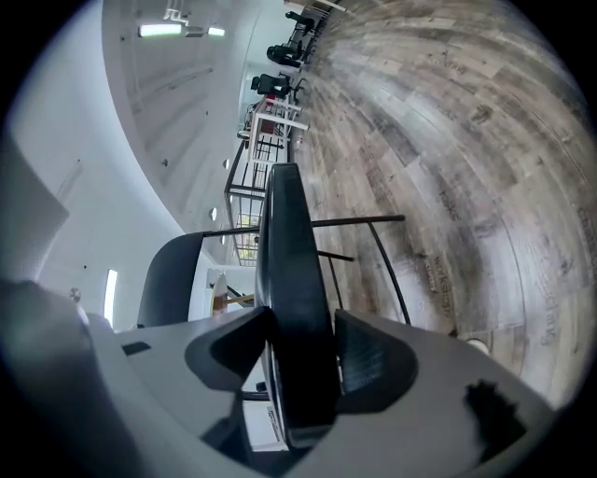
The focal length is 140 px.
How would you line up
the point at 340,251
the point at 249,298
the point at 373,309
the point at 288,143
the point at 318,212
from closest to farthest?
1. the point at 373,309
2. the point at 340,251
3. the point at 249,298
4. the point at 318,212
5. the point at 288,143

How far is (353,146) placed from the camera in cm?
77.3

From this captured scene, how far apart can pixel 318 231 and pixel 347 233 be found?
368 millimetres

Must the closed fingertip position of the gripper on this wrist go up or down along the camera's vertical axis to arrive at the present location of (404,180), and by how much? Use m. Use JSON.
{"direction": "up", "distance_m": 0.280}

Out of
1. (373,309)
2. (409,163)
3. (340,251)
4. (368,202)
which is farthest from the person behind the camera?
(340,251)

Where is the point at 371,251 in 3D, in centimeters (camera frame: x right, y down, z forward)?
(32.7, 6.4, 60.8)

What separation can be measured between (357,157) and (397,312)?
0.816m

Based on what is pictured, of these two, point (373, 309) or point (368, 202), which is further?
point (368, 202)

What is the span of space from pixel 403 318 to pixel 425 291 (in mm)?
136

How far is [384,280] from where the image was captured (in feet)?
1.713

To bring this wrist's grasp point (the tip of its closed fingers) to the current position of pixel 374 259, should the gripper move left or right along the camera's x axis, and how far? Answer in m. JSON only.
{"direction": "right", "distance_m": 0.338}

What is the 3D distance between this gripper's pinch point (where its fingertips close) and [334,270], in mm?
812

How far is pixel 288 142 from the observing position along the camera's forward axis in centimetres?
275.7

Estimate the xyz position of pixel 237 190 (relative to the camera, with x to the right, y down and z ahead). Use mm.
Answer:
(-1002, -737, 2045)

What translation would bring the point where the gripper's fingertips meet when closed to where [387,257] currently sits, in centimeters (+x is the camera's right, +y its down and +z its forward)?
(36.1, 2.7, 41.3)

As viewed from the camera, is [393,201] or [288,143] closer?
[393,201]

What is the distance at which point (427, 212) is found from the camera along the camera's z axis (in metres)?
0.377

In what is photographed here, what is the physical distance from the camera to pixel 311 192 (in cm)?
135.6

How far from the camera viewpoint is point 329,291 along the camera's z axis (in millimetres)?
893

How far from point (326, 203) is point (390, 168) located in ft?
1.884

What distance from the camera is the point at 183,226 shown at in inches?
103.07

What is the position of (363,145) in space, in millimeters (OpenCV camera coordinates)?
(359, -534, 686)

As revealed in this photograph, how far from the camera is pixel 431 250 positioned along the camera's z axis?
35.9 cm

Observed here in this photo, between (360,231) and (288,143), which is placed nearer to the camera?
(360,231)

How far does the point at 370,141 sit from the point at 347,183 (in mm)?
280

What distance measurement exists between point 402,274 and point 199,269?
243.47 inches

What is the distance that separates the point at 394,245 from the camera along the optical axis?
49.9 cm
